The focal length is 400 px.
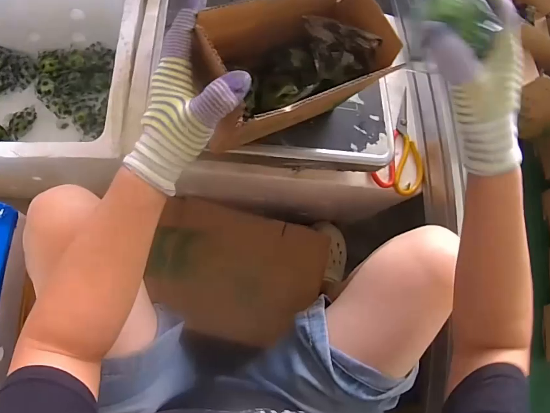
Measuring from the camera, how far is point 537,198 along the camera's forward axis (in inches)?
26.90

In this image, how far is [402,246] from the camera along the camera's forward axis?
0.47 metres

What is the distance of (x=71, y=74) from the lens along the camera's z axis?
76.2cm

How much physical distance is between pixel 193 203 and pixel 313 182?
0.21 metres

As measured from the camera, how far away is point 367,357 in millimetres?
443

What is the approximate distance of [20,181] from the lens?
0.58 meters

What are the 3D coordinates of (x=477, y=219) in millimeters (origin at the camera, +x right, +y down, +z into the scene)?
(178, 13, 317)

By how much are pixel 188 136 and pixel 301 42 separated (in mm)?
216

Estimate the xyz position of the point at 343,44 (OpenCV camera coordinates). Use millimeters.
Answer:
(79, -174, 405)

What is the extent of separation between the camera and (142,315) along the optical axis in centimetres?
44.9

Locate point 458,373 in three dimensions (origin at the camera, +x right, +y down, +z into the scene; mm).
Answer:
(179, 158, 327)

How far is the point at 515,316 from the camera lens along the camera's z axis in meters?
0.31

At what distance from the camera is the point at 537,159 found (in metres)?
0.66

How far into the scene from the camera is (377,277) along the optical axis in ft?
1.55
